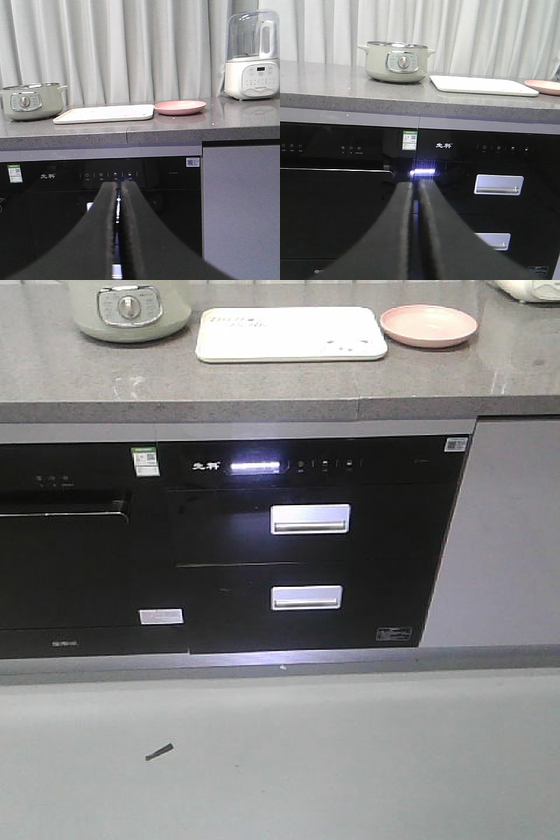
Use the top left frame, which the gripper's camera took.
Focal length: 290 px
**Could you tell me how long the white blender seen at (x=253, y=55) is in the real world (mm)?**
~365 mm.

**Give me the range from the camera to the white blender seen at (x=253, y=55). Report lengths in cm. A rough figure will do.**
~126 cm.

